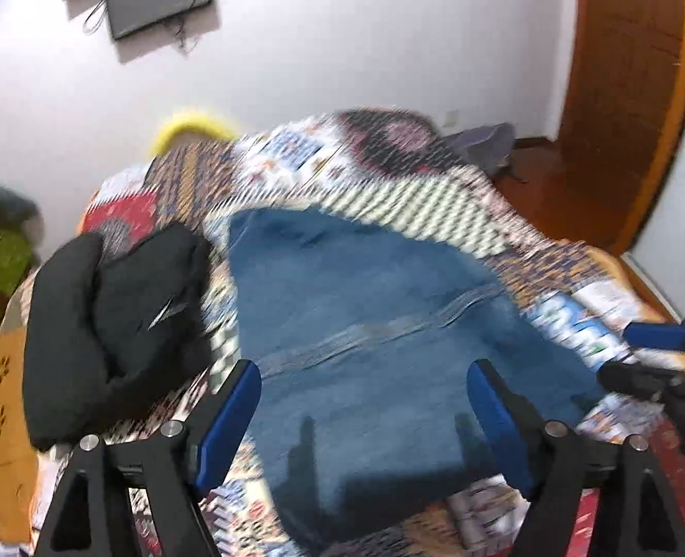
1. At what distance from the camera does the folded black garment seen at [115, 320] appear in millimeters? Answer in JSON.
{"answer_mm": 227}
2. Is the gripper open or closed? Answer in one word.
Open
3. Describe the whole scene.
A robot's gripper fingers reach over a bed with a colourful patchwork cover. A blue piece of fabric with a seam across it lies in the middle, and a folded black item lies to its left. Behind the bed are a pale wall and a brown wooden door.
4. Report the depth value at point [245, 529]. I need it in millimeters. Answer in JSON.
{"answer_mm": 160}
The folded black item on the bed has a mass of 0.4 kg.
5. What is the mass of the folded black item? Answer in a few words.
0.4 kg
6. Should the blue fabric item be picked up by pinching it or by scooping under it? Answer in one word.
Pinching
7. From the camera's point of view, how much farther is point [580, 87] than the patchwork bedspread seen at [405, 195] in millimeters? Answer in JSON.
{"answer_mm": 728}
